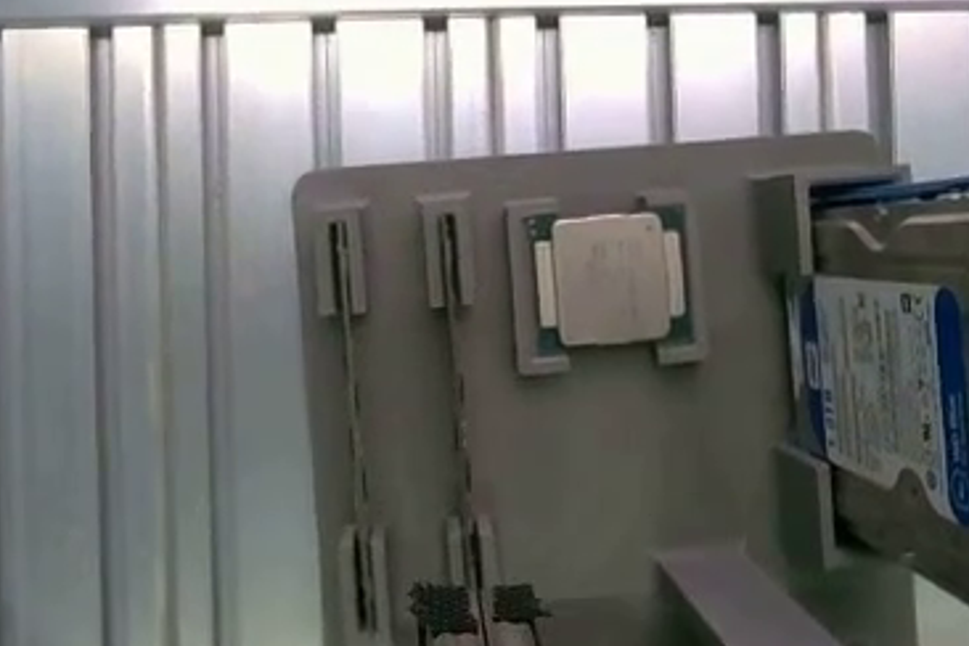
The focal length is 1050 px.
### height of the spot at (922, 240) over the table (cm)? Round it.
11

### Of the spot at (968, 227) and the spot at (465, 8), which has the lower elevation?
spot at (465, 8)

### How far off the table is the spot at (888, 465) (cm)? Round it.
8

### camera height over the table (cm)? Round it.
37

